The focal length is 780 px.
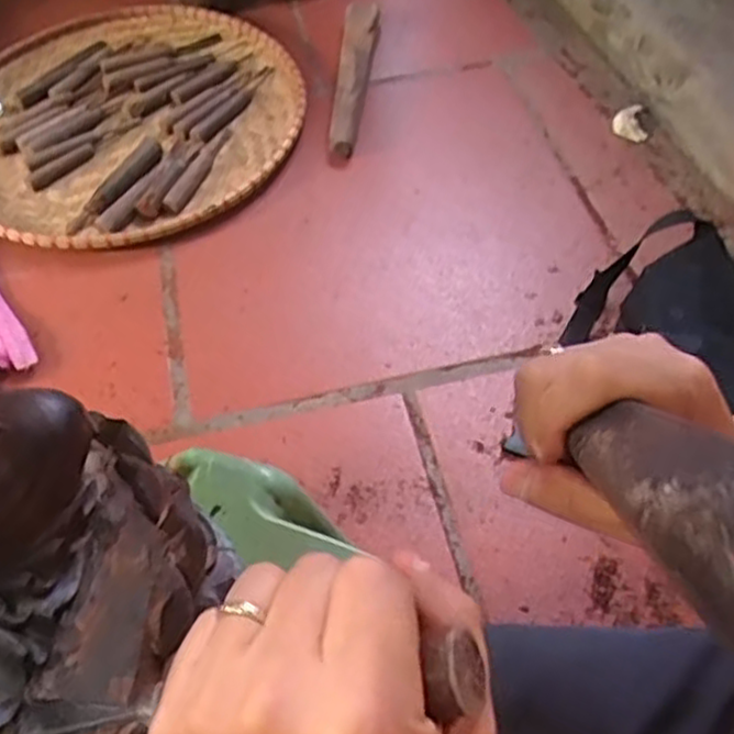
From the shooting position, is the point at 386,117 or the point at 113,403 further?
the point at 386,117

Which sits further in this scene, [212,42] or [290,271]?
[212,42]

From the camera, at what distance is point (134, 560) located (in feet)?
0.992

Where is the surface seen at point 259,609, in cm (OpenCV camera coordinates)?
(-3.0, 6.8, 22.4)

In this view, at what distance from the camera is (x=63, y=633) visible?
28.9 centimetres

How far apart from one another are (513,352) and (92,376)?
1.431ft

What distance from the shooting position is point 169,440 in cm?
75.7

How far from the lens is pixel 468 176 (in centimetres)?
94.4

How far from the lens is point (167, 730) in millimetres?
209

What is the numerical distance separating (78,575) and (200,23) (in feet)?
3.249

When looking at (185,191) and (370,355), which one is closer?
(370,355)

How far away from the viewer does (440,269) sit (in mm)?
874

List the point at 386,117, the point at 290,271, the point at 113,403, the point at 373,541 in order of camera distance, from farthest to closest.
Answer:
the point at 386,117
the point at 290,271
the point at 113,403
the point at 373,541

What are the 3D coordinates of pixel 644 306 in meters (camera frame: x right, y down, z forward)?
(0.270, -0.060, 0.773)

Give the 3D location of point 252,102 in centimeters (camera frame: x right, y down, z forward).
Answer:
(-15.3, -35.2, 101.8)

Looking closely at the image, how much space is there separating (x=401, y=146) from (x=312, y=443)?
0.419m

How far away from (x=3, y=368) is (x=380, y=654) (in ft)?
2.313

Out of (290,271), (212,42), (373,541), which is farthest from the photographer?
(212,42)

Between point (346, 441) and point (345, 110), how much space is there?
0.440m

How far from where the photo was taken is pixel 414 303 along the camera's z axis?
841 mm

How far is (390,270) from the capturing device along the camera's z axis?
0.870m

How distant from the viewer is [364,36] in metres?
1.036

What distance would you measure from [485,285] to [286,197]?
0.262m
